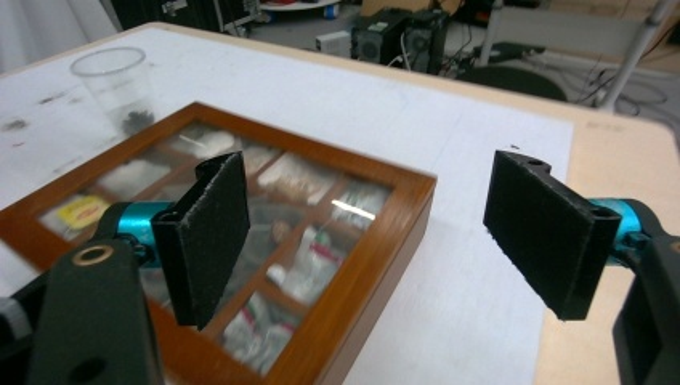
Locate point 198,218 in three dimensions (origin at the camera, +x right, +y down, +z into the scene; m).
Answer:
(-0.032, 0.006, 0.078)

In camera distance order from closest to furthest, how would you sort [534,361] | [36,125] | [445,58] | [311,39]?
[534,361]
[36,125]
[445,58]
[311,39]

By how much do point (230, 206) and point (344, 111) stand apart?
14.67 inches

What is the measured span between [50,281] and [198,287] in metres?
0.026

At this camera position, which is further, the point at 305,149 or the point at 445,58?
the point at 445,58

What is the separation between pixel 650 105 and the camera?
171.7 cm

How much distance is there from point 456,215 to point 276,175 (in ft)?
0.536

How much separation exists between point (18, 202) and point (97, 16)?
1.919 metres

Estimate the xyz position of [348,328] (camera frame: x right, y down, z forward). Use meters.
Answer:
(0.005, 0.072, 0.184)

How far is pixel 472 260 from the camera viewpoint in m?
0.279

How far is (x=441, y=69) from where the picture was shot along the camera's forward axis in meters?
1.991

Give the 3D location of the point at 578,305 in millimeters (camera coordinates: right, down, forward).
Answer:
(54, 26, 79)

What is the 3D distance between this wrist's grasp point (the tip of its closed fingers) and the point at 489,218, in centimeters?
4.0

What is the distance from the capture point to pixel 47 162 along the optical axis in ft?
1.262

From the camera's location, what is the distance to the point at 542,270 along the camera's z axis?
0.283 ft

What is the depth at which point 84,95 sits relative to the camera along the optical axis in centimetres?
50.4

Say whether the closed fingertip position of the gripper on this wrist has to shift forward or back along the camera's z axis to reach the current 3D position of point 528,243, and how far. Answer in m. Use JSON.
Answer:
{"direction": "back", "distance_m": 0.021}

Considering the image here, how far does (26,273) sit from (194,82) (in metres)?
0.339

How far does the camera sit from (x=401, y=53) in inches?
67.64

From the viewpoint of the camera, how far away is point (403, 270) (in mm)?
265

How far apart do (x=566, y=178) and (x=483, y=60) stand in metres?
1.545

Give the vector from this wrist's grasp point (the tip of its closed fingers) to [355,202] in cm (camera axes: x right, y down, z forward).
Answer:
(0.3, 0.2, 14.5)

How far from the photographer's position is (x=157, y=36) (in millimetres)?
685

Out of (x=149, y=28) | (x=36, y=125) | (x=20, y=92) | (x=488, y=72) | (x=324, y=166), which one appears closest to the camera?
(x=324, y=166)

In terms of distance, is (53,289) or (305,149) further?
(305,149)

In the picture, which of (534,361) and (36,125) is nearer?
(534,361)

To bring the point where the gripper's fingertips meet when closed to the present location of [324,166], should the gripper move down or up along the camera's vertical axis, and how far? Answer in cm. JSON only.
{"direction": "up", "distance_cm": 2.7}
